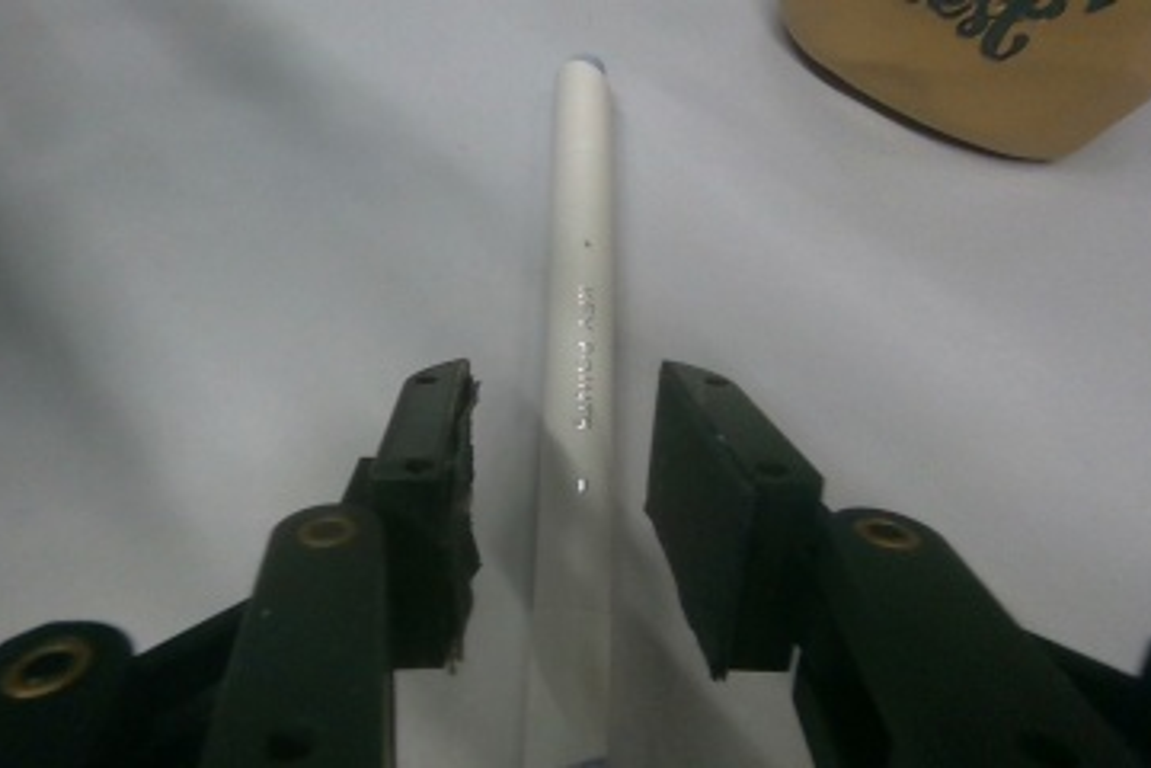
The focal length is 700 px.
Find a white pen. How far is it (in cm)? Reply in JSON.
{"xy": [567, 625], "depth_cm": 10.7}
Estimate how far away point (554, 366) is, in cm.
12.6
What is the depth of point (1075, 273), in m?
0.139
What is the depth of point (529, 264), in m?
0.145
